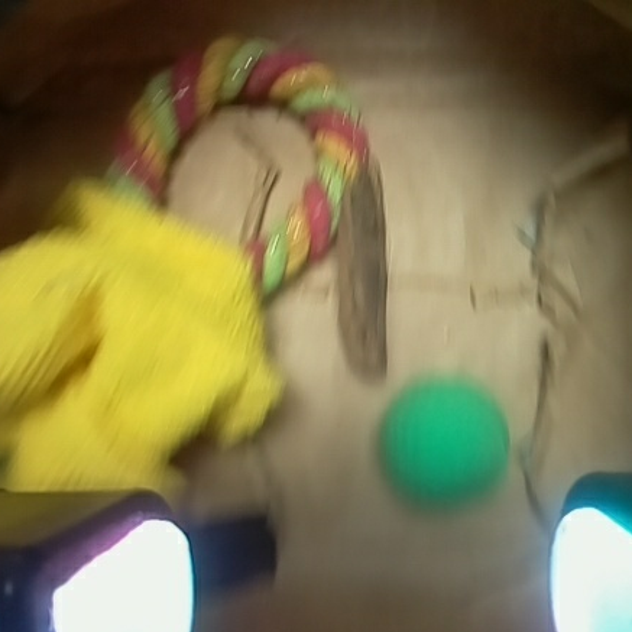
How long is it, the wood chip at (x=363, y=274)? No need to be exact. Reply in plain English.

About 3 inches, I think.

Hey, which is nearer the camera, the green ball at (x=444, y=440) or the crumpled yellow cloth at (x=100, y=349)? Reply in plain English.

It's the crumpled yellow cloth.

